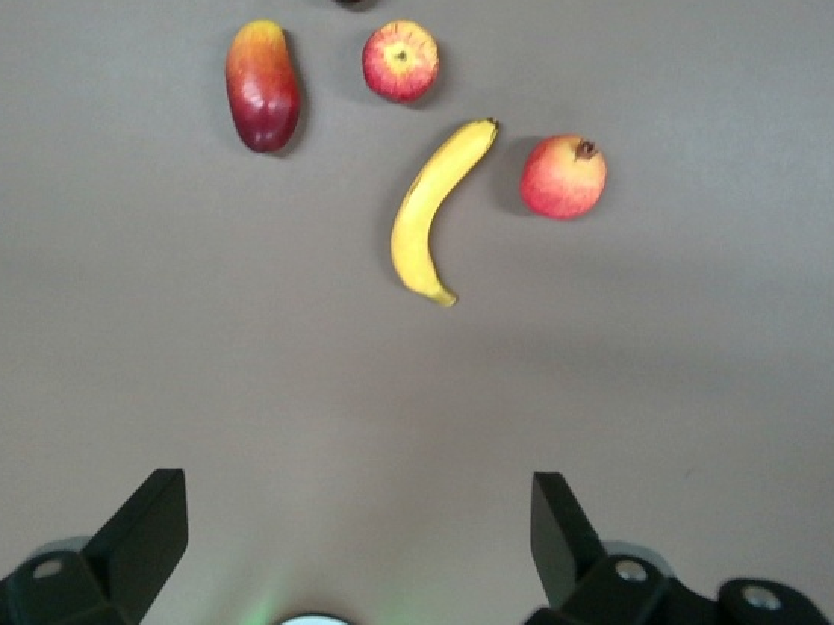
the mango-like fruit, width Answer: 0.063 m.
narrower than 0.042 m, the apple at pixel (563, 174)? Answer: No.
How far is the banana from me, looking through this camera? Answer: 0.557 m.
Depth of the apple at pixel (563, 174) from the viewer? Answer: 0.522 m.
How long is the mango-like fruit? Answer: 0.117 m.
